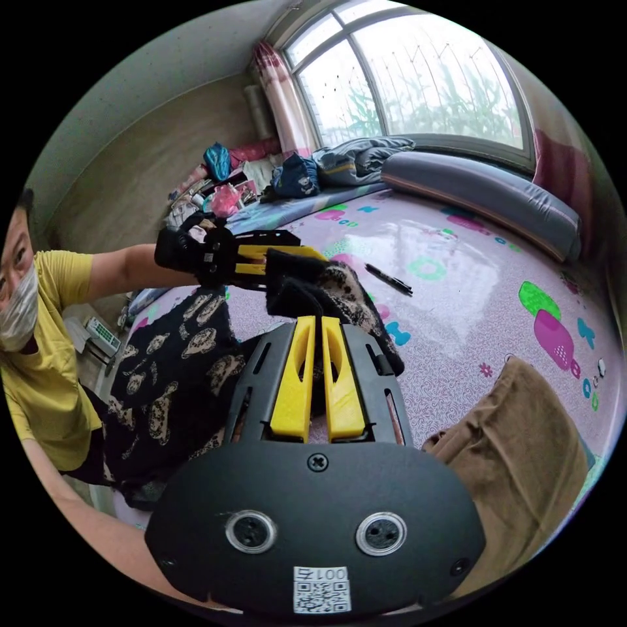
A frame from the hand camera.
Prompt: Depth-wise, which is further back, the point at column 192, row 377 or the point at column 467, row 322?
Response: The point at column 192, row 377.

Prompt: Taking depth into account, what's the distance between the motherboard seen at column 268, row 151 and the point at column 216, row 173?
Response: No motherboard in this image.

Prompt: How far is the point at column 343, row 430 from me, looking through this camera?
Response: About 5.8 cm.

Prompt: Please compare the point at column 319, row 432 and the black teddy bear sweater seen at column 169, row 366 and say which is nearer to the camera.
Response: The point at column 319, row 432.

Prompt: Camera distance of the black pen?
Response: About 42.0 cm.

